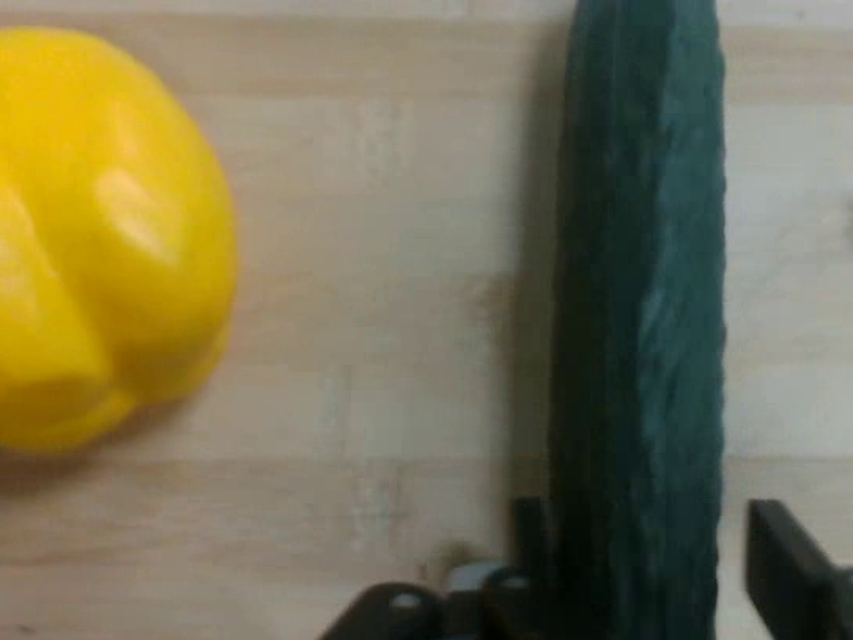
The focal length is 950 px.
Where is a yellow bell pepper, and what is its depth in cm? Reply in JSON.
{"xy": [90, 238], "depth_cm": 16.7}
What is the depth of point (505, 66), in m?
0.25
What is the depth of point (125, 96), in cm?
17.8
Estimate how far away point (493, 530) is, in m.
0.22
